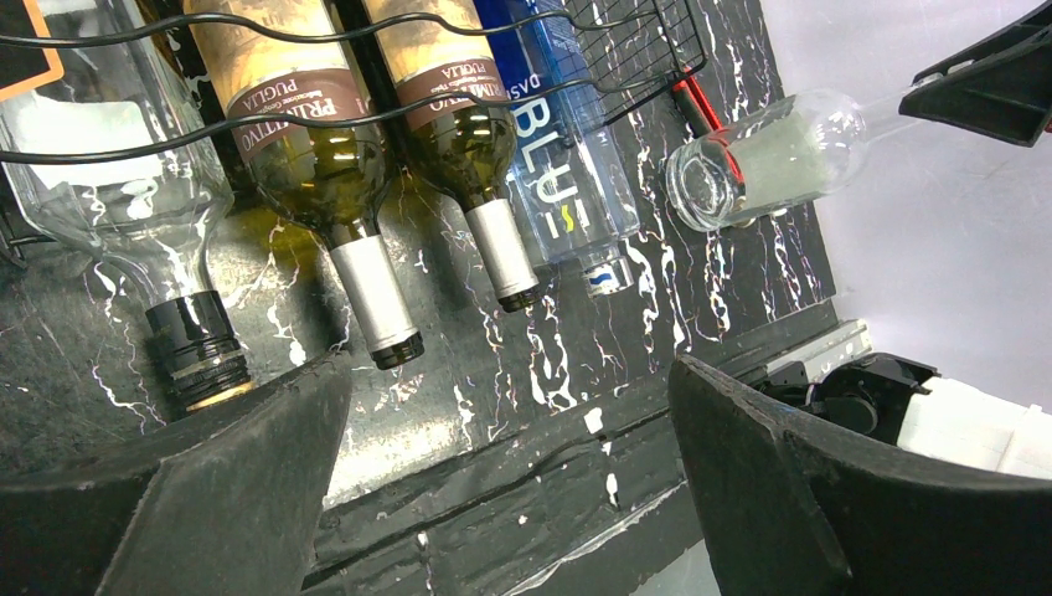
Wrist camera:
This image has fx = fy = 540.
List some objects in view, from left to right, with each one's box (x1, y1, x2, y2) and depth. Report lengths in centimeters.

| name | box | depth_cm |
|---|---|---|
| black wire rack | [0, 0, 707, 267] | 54.4 |
| clear glass bottle | [0, 0, 252, 412] | 22.1 |
| green wine bottle | [184, 0, 423, 369] | 26.5 |
| green wine bottle | [362, 0, 540, 312] | 31.6 |
| clear glass bottle | [476, 0, 640, 296] | 36.1 |
| clear glass bottle | [666, 89, 914, 231] | 44.4 |

